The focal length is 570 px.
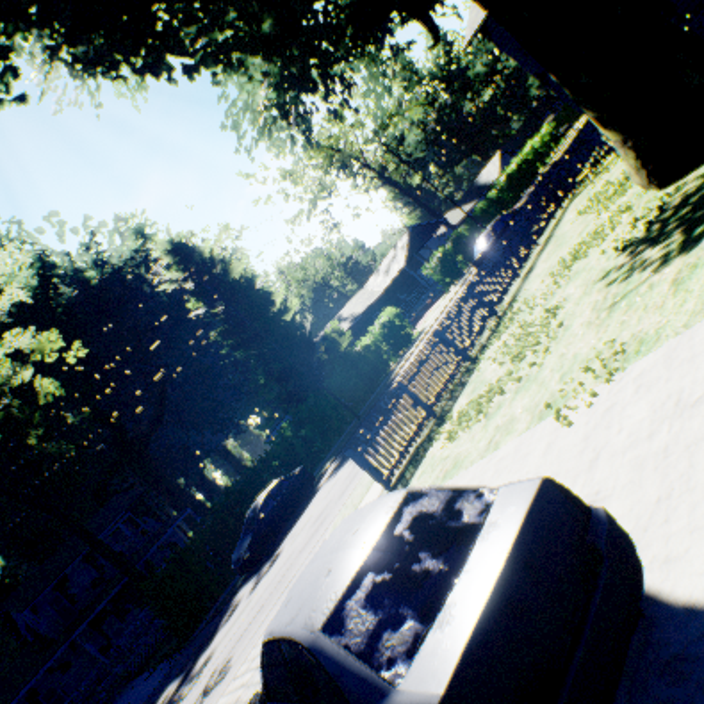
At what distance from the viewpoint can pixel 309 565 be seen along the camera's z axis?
5.22 meters

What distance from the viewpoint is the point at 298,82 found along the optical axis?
15.8 m

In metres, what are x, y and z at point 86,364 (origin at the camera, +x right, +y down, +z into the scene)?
(-23.81, 1.03, 50.21)

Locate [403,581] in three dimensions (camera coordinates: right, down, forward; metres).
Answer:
(0.33, 1.48, 3.82)

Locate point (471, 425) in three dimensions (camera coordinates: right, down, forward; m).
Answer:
(2.22, 1.34, 10.88)

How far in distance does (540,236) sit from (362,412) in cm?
1420

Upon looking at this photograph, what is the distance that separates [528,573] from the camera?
3.40 meters

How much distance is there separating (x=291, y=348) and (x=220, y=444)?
32.0 meters

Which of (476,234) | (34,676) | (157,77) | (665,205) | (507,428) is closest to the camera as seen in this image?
(507,428)

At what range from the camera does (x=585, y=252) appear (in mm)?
13273

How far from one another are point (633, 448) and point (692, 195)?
246 inches

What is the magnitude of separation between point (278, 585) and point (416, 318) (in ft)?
156

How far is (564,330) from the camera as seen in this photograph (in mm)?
10340

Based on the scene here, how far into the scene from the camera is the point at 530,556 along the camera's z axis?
3454mm

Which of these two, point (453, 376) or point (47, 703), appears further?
point (47, 703)

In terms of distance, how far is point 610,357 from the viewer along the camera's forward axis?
7.63 m

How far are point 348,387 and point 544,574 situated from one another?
31523mm

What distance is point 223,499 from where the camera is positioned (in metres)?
27.8

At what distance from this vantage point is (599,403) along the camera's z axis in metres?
6.88

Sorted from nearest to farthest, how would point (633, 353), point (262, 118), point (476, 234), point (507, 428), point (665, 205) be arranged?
point (633, 353), point (507, 428), point (665, 205), point (262, 118), point (476, 234)

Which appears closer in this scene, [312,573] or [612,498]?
[312,573]

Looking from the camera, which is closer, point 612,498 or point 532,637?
point 532,637

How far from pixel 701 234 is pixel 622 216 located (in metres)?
4.99
